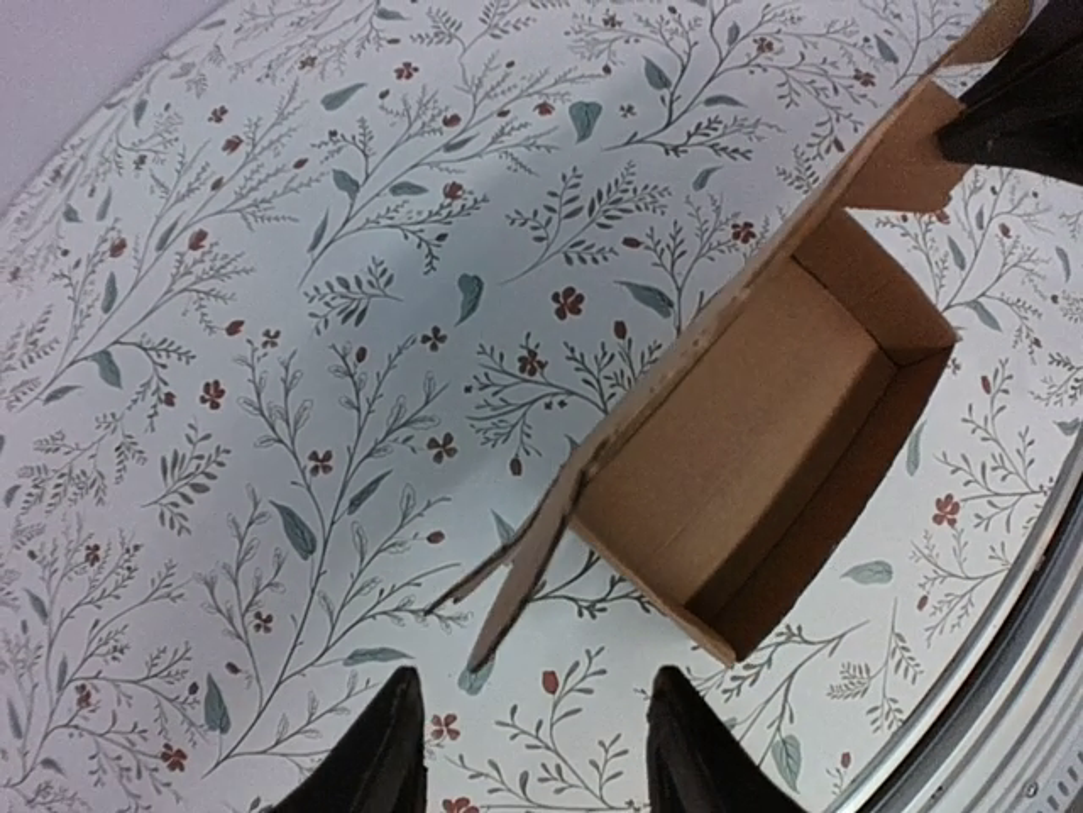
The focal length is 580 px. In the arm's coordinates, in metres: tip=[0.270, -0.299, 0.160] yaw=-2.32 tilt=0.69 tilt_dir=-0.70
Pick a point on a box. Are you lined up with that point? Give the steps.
Box: at (742, 456)
Spot straight below the gripper: (553, 606)
Error right in the image ≈ 0.088 m
Error up in the image ≈ 0.065 m
Image right, in the arm's axes = (cos(yaw), sin(yaw)) = (cos(-2.32), sin(-2.32)) = (-0.681, -0.732)
Image up, in the arm's axes = (-sin(yaw), cos(yaw)) = (0.732, -0.681)
Move = error right * image right + error up * image up = 0.088 * (-0.681, -0.732) + 0.065 * (0.732, -0.681) = (-0.012, -0.109) m
New position = tip + move = (0.270, -0.299) + (-0.012, -0.109) = (0.258, -0.408) m
Length of the move = sqrt((-0.012)^2 + (-0.109)^2) = 0.110 m
Lined up (within 0.02 m)? 0.110 >= 0.02, so no
